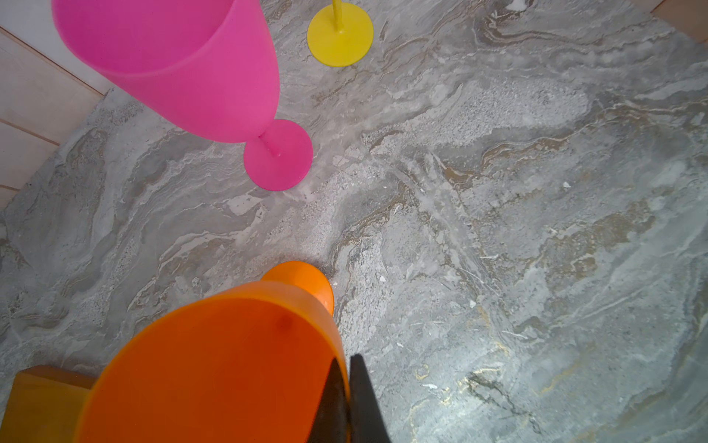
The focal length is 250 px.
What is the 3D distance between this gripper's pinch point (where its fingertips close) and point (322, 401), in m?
0.024

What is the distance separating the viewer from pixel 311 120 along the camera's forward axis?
0.270m

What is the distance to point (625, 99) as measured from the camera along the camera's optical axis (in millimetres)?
249

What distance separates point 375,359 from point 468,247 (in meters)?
0.134

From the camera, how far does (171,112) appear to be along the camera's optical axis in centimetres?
12.3

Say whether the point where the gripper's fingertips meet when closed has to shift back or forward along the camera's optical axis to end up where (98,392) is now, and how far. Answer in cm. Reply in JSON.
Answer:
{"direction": "back", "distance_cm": 2.1}

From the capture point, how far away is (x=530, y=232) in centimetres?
23.8

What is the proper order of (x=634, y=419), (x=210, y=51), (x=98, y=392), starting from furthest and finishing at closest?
(x=634, y=419), (x=210, y=51), (x=98, y=392)

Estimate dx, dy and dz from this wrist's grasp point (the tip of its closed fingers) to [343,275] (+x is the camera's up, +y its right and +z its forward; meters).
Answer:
(0.008, -0.002, 0.151)

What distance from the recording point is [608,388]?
21.7 cm

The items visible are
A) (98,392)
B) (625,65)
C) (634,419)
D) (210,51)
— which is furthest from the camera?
(625,65)

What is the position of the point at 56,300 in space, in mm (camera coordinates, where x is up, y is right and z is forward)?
(-71, -310, 264)

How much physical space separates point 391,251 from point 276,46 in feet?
0.832

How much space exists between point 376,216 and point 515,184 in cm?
14.0

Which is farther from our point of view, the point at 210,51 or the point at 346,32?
the point at 346,32

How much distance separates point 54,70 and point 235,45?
32.6 cm

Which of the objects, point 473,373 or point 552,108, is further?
point 552,108

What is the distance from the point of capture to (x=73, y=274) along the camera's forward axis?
0.874ft

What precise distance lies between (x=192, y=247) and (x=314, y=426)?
25.1cm

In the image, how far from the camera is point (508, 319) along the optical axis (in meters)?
0.230

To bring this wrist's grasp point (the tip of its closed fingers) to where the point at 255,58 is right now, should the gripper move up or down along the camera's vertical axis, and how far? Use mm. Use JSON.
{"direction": "up", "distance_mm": 129}

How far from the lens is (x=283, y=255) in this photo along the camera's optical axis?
25.2cm

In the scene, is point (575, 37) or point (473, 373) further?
point (575, 37)

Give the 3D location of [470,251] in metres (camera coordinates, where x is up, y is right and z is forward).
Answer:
(-0.021, 0.120, 0.240)

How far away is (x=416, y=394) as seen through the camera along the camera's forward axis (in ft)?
0.744

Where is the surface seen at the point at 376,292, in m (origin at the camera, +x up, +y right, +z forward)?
(-0.058, 0.029, 0.241)

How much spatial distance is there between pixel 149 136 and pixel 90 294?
0.170 m
